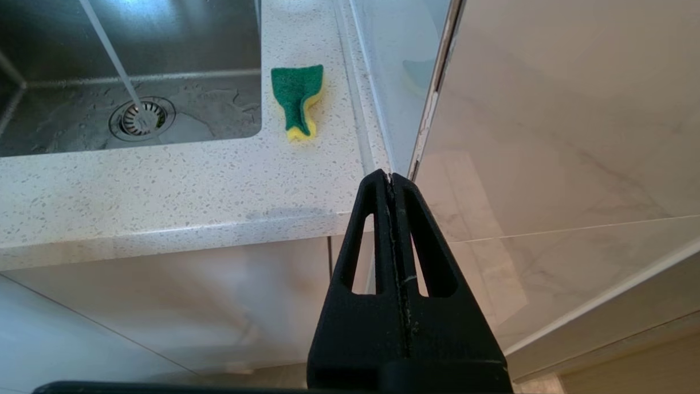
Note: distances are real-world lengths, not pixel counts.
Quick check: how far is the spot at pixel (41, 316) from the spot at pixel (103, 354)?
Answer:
approximately 20.7cm
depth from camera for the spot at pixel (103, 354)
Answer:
approximately 60.0cm
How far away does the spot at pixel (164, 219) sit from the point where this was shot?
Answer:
approximately 32.5cm
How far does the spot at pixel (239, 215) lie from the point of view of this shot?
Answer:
approximately 33.0cm
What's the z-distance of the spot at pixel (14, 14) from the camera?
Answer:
approximately 63.2cm
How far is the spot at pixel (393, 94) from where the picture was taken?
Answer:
approximately 28.1cm
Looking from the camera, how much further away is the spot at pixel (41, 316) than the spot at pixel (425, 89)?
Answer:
approximately 23.0cm
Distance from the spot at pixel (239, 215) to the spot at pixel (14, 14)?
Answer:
approximately 65.1cm
